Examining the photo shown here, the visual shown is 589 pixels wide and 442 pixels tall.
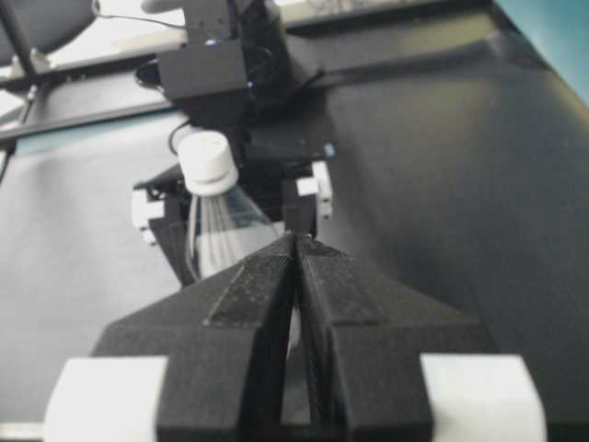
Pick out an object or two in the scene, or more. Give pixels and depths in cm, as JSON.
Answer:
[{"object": "cap", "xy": [209, 163], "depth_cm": 35.5}]

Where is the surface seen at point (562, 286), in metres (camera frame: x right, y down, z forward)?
(0.224, 0.047, 0.493)

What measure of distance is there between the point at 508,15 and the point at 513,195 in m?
0.351

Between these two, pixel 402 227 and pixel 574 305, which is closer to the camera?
pixel 574 305

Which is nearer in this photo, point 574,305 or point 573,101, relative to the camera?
point 574,305

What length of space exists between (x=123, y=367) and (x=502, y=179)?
1.910 feet

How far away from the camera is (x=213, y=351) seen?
8.2 centimetres

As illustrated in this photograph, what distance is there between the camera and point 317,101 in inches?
29.96

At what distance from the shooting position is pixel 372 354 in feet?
0.264

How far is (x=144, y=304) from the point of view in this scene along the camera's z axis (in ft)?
1.769

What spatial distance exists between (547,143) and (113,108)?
548mm

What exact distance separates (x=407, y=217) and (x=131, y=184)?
31.5 cm

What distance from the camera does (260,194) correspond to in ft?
1.471

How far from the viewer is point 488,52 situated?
0.797 m

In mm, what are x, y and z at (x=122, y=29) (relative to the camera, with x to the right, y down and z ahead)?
(-295, -353, 1050)

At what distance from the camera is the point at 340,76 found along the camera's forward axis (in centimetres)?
80.0

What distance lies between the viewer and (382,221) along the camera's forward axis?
1.904ft

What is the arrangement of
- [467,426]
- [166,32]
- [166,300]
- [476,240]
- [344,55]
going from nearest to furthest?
[467,426] < [166,300] < [476,240] < [344,55] < [166,32]
